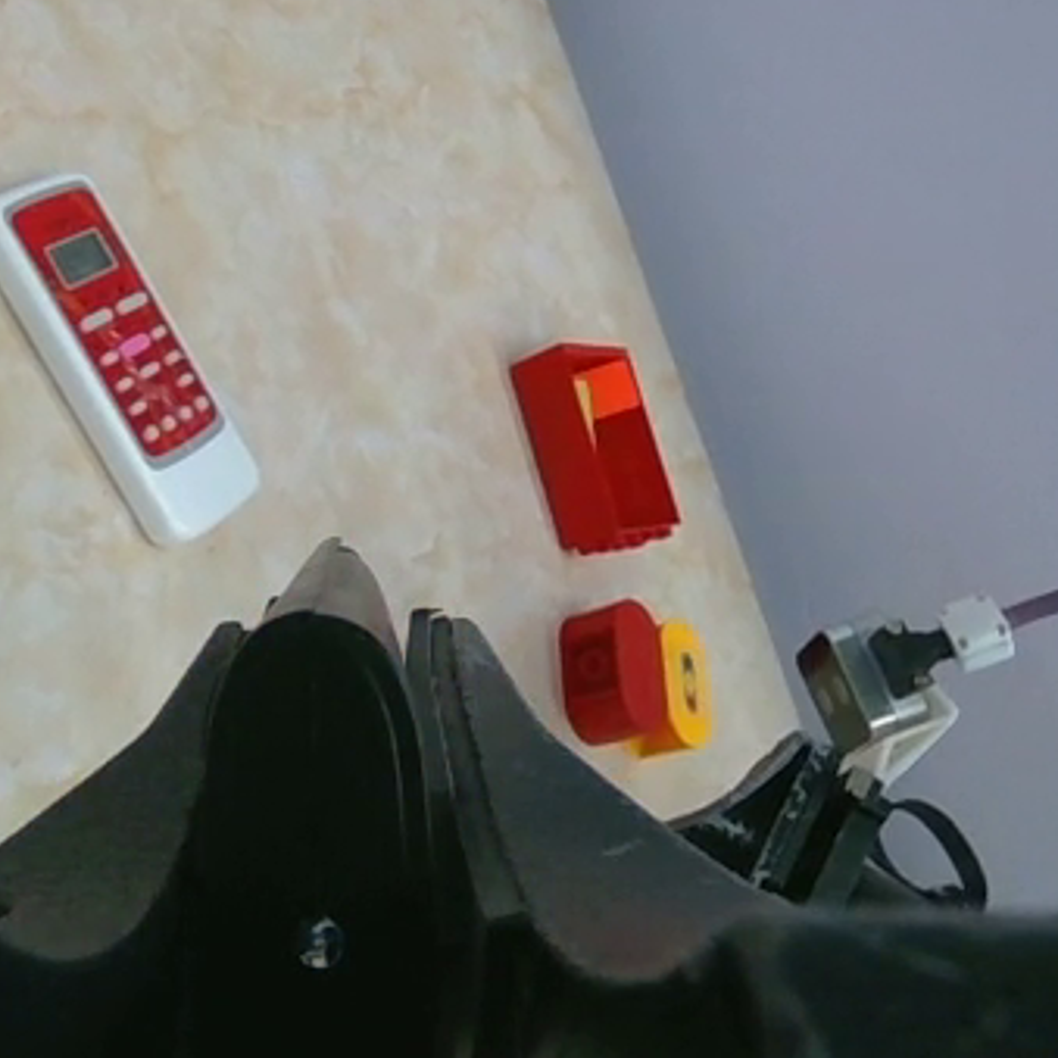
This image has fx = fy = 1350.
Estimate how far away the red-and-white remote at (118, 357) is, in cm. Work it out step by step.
Real span: about 13.2 cm
Opposite edges: (19, 188), (216, 522)
Span in the image = sqrt((216 - 19)^2 + (522 - 188)^2) = 388 px
Depth = focal length * real span / span in the image = 1350 * 13.2 / 388 = 45.9 cm
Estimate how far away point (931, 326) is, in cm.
77.7
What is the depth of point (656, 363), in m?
0.804
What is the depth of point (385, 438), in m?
0.586
